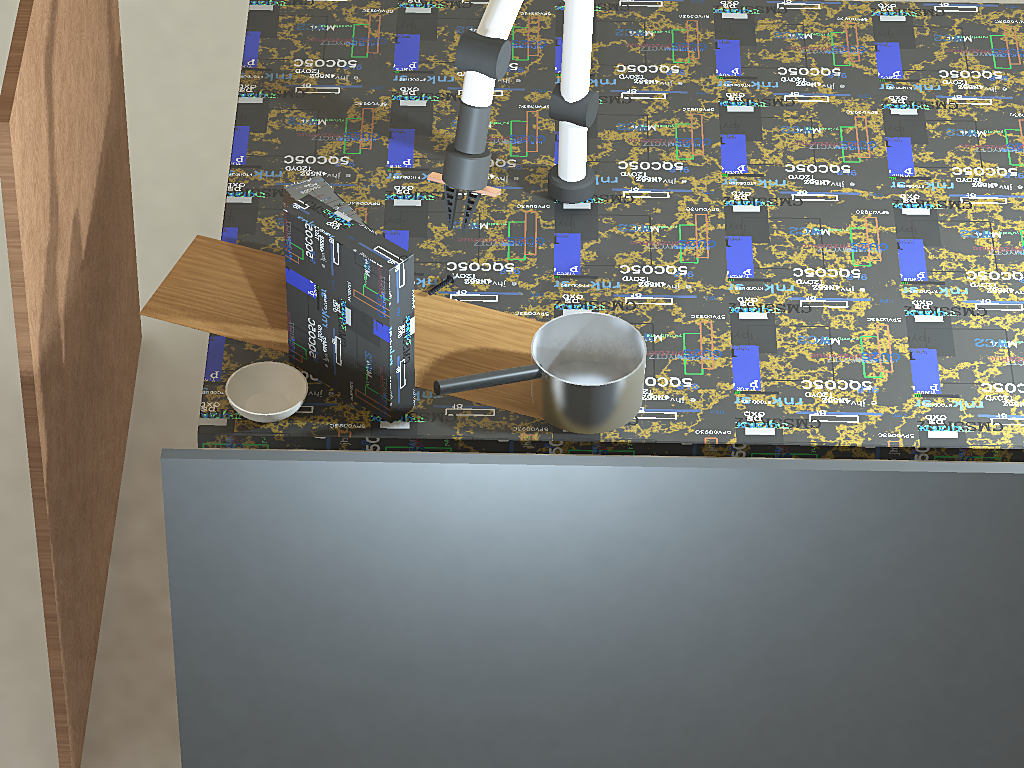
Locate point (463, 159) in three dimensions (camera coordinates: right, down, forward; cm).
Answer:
(-6.9, -32.2, 513.6)

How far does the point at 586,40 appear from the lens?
5513 millimetres

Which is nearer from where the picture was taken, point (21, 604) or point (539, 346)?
point (539, 346)

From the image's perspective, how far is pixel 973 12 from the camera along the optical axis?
20.047 feet

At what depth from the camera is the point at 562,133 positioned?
18.448ft

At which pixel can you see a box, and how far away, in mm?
[350, 307], 5200 mm

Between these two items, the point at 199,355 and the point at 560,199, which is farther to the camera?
the point at 199,355

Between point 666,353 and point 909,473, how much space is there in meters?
0.681

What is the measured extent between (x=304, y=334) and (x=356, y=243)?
9.33 inches

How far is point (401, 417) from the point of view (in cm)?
528.8

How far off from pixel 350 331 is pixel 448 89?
81.3 cm

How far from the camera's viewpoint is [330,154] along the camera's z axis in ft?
18.963

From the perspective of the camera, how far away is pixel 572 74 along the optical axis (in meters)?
5.546

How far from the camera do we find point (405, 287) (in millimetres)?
5141

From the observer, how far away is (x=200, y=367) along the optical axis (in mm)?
6585

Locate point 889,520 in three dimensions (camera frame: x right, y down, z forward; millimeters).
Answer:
(513, 186, 4877)

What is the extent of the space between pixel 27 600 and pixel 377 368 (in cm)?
115.2

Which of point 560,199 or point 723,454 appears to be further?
point 560,199
